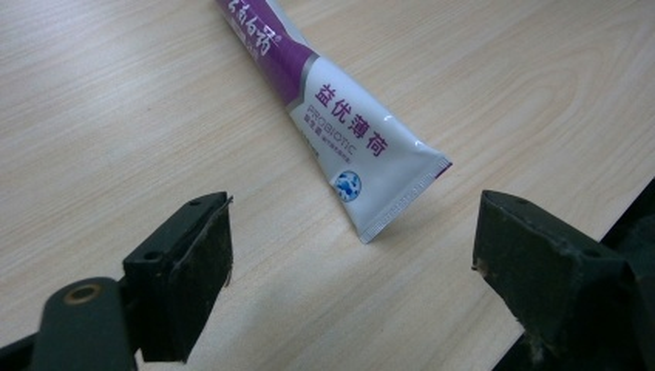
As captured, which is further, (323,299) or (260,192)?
(260,192)

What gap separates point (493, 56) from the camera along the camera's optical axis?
200 mm

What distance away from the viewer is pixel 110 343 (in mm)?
49

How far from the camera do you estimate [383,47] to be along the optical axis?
202 millimetres

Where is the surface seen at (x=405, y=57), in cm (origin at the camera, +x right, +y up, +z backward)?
(4.6, 7.5, -19.7)

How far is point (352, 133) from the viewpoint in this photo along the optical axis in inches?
5.34

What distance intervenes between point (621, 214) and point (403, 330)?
114 millimetres

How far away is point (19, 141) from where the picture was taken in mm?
159

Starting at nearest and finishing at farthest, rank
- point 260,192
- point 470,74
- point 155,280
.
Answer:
point 155,280 → point 260,192 → point 470,74

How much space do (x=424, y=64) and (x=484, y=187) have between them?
0.09 m

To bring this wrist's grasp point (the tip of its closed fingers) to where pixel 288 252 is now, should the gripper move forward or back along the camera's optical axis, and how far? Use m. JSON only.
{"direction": "forward", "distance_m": 0.021}

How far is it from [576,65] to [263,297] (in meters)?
0.22

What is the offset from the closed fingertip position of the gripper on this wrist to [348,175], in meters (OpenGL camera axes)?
(-0.001, 0.012, -0.027)

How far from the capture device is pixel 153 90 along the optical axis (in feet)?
0.58

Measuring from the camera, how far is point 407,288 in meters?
0.13

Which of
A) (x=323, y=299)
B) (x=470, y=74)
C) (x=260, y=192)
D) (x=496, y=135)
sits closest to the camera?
(x=323, y=299)

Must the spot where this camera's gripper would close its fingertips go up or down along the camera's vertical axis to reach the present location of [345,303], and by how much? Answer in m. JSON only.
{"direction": "down", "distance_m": 0.036}

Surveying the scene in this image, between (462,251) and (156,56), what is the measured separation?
0.631 feet

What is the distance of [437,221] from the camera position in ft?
0.47

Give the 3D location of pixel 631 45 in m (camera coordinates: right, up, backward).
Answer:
(0.189, 0.087, -0.208)

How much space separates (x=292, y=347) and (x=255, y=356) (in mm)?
13

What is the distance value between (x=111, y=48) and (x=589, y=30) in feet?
0.98

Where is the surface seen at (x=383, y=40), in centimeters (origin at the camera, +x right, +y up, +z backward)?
(3.4, 8.9, -20.5)

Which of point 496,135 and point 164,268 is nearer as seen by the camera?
point 164,268

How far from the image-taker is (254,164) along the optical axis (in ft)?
0.51

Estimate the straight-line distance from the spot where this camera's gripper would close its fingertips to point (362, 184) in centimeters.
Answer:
2.4

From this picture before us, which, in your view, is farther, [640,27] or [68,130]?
[640,27]
